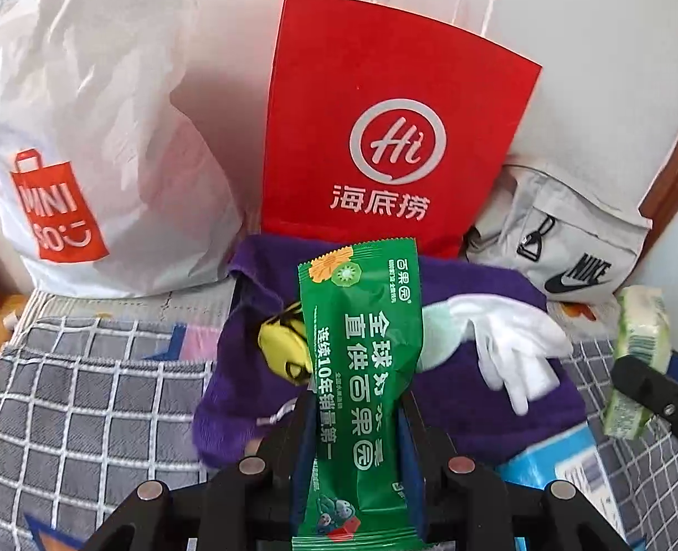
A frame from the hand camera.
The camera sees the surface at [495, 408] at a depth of 28 centimeters.
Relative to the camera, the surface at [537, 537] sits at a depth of 5 centimeters.
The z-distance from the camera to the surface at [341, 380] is 11 centimeters.
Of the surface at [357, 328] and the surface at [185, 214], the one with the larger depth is the surface at [185, 214].
